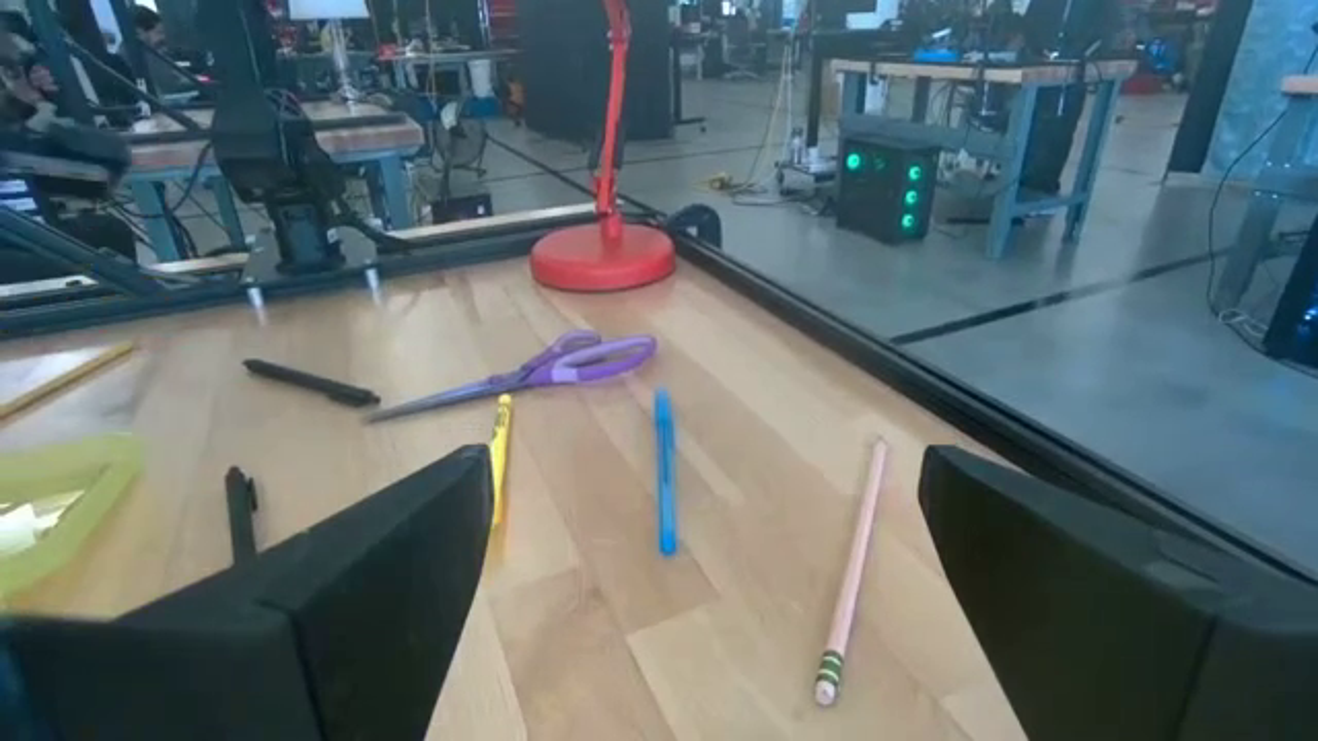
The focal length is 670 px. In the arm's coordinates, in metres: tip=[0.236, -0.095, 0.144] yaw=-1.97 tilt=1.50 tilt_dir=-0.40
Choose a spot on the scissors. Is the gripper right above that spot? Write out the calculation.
Scissors: at (526, 375)
Going straight down, the gripper lands: below the picture
Gap right in the picture ≈ -0.111 m
Gap up in the picture ≈ 0.344 m
Picture right, in the arm's axes = (cos(yaw), sin(yaw)) = (cos(-1.97), sin(-1.97)) = (-0.389, -0.921)
Picture up, in the arm's axes = (-sin(yaw), cos(yaw)) = (0.921, -0.389)
Move = gap right · picture right + gap up · picture up = -0.111 · (-0.389, -0.921) + 0.344 · (0.921, -0.389) = (0.360, -0.032) m
New position = tip + move = (0.236, -0.095) + (0.360, -0.032) = (0.596, -0.127) m
Length of the move = √(0.360² + (-0.032)²) = 0.361 m
Lined up (within 0.02 m)? 0.361 ≥ 0.02, so no
